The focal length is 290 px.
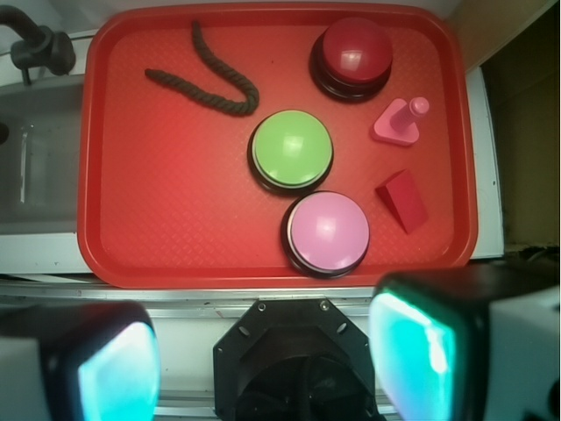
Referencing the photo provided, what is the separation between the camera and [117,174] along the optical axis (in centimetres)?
30.0

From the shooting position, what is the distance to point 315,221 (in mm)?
266

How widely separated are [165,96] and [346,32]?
19.9cm

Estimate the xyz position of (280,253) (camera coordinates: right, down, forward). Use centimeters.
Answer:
(1.4, 4.0, 29.5)

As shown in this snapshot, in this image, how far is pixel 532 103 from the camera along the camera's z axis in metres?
0.265

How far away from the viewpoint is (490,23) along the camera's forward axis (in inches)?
9.49

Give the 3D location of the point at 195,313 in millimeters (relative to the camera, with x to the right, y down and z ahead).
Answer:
(-71, 100, 290)

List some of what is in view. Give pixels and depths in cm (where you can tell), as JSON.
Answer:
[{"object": "pink button", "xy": [330, 231], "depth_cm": 26.4}, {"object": "dark rope", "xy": [223, 70]}, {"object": "red tray", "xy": [175, 203], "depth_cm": 29.8}, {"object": "red button", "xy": [352, 50], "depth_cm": 27.9}, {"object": "green button", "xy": [291, 149], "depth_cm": 26.9}]

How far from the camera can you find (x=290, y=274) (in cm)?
28.5

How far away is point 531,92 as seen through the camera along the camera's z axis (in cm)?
26.5

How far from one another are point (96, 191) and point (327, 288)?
257 millimetres

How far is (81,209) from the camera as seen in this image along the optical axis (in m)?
0.285

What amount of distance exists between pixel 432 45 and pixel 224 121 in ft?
0.835

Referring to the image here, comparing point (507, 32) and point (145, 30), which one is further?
point (145, 30)

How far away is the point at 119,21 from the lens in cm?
30.1

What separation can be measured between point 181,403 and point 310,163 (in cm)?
27.0
